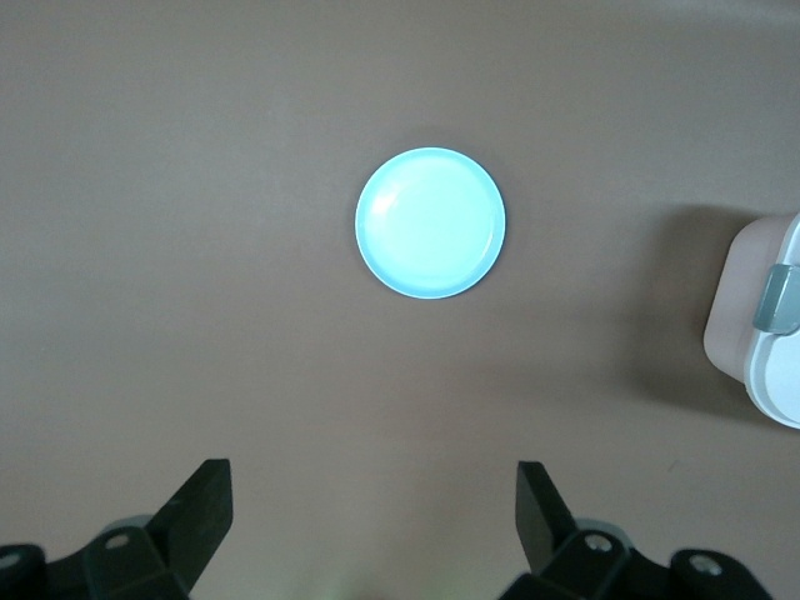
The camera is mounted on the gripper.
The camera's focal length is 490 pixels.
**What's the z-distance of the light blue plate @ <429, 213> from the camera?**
23.9 in

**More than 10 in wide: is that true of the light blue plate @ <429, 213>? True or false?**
false

